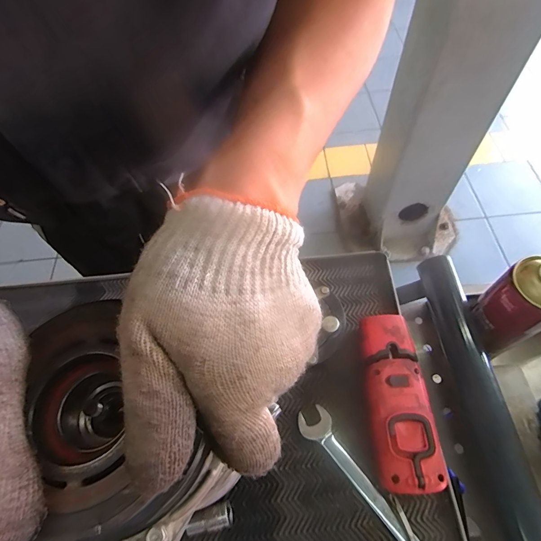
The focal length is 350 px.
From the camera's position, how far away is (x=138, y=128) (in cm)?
22.4

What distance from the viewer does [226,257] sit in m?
0.161

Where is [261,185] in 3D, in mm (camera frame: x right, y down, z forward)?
(-5, -44, 180)

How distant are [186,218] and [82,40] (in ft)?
0.313

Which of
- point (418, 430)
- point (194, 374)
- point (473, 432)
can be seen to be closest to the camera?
point (194, 374)

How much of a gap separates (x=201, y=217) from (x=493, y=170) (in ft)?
5.660

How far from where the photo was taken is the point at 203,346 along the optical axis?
0.146 m

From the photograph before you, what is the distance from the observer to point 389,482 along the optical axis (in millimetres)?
303

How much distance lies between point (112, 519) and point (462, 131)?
116.0 centimetres

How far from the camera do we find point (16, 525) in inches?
5.28

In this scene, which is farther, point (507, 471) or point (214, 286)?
point (507, 471)

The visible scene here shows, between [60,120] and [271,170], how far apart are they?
0.400 feet

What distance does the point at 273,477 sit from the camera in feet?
1.101

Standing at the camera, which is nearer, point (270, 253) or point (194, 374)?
point (194, 374)

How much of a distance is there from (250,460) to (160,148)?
0.685 ft

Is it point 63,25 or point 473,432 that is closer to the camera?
point 63,25

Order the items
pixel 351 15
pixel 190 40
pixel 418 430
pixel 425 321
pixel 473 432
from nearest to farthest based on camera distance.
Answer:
pixel 190 40
pixel 351 15
pixel 418 430
pixel 473 432
pixel 425 321

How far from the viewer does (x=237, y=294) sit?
0.157 m

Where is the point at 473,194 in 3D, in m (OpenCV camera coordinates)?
(0.860, -0.321, 1.494)

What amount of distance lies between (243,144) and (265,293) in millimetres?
78

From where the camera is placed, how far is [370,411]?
333 mm

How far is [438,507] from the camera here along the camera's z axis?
0.314m

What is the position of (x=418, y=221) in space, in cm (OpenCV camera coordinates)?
(54.5, -18.1, 129.7)
